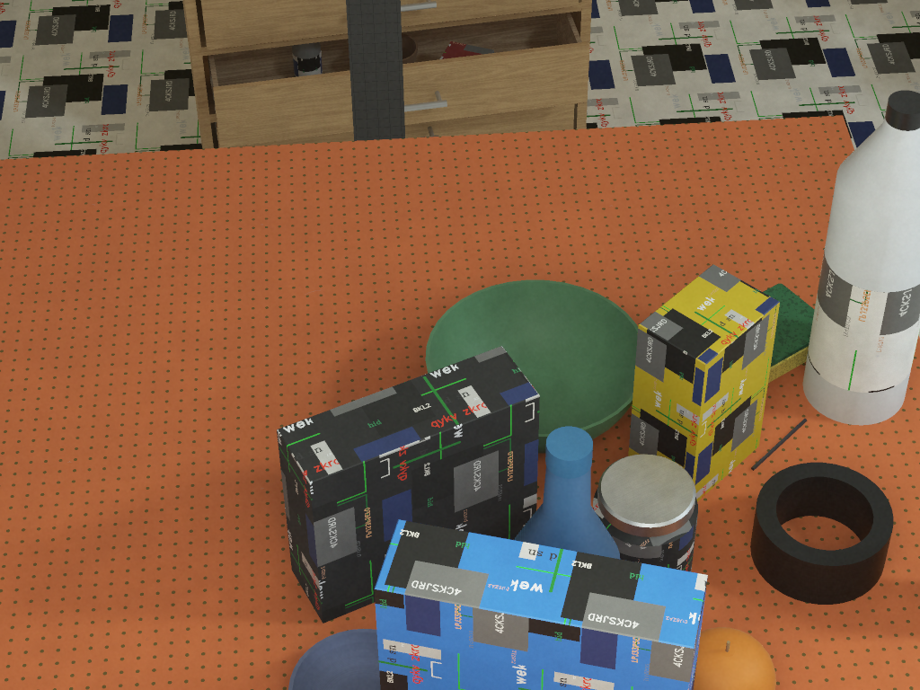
From the lens, the spot at (450, 87) is about 315 cm away.
From the lens, the box at (703, 376) is about 149 cm away.
From the lens, the bottle at (870, 276) is about 155 cm away.
From the lens, the spot at (92, 357) is about 174 cm away.
From the lens, the jar at (649, 510) is about 147 cm away.
From the lens, the spot at (618, 664) is about 118 cm away.
The depth of the spot at (350, 514) is 145 cm.
